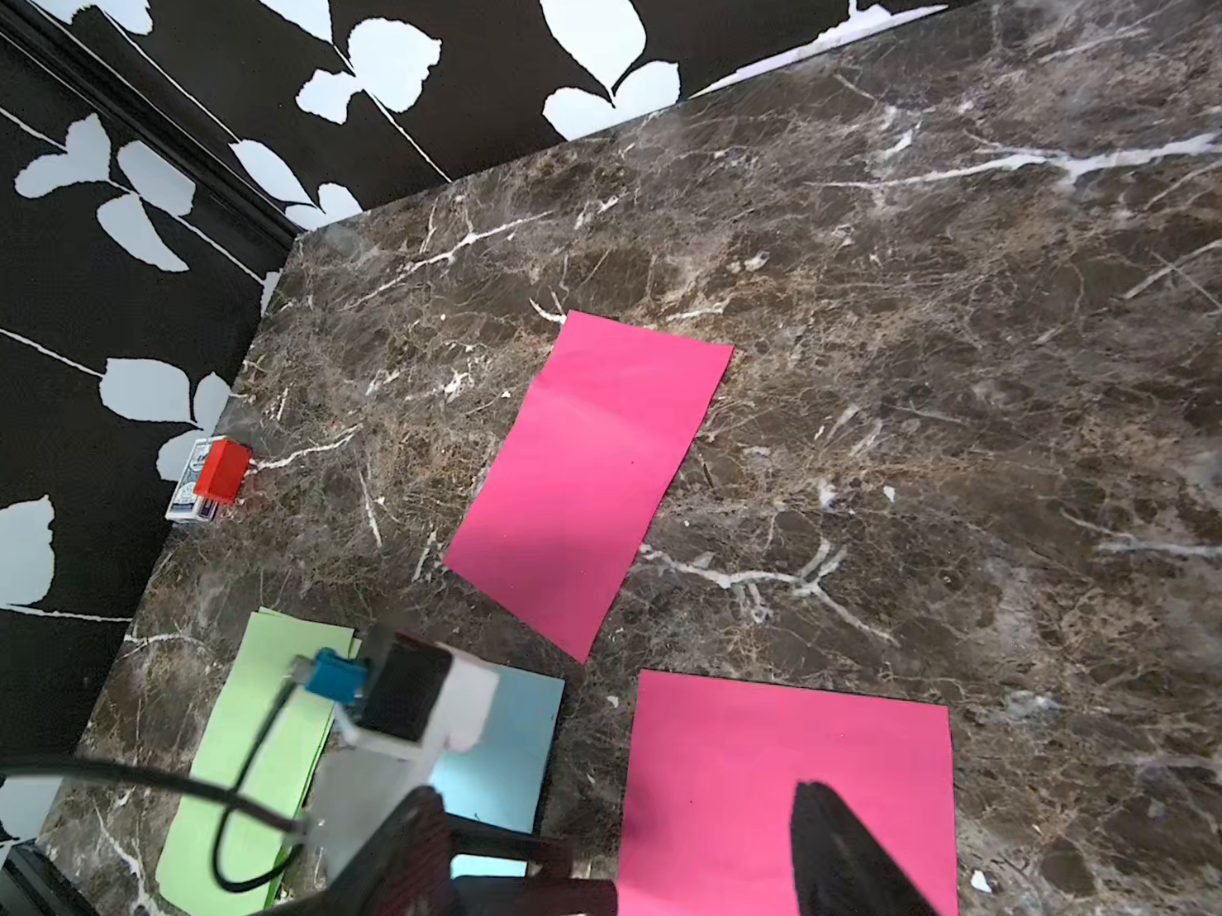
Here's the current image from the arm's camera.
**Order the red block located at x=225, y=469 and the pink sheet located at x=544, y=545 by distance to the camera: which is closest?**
the pink sheet

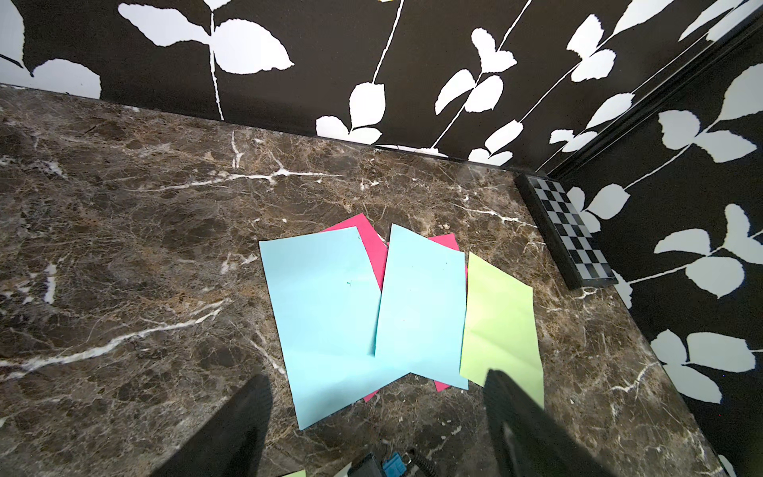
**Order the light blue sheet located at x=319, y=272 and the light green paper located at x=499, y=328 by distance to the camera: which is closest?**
the light blue sheet

